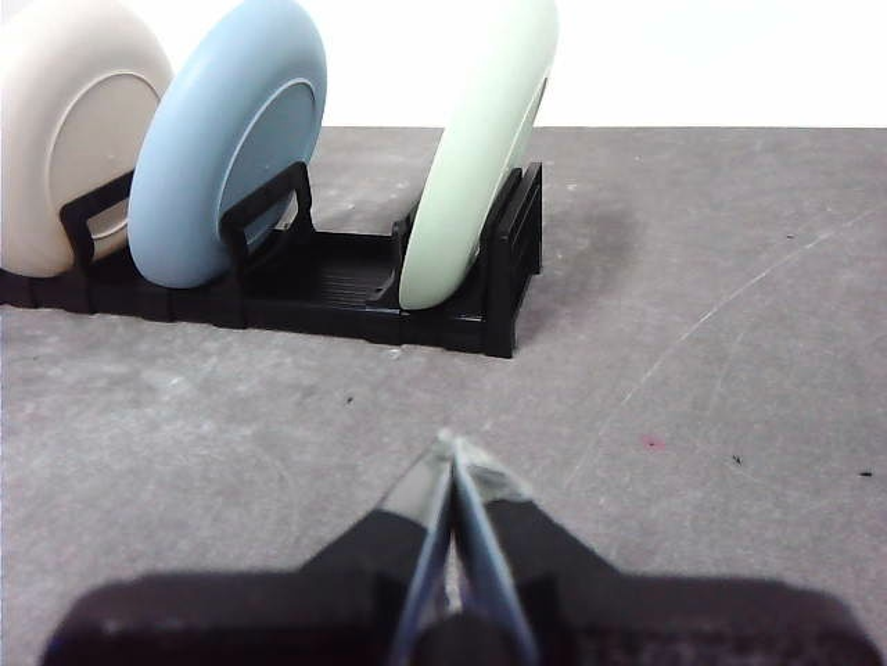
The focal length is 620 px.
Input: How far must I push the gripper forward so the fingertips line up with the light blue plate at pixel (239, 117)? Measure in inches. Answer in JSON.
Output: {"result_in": 9.4}
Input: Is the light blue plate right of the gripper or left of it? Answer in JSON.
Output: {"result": "left"}
